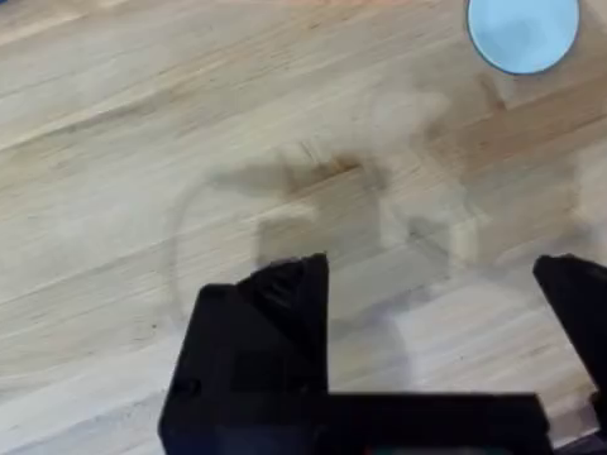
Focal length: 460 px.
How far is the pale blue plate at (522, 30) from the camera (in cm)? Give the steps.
Physical size ≈ 11.1 cm
Opposite edges: (469, 37), (576, 37)
Apparent size = 576 - 469 = 107 px
Distance = focal length * physical size / apparent size = 460 * 11.1 / 107 = 47.7 cm
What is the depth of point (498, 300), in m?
0.485
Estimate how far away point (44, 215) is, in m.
0.450
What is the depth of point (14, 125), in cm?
44.4
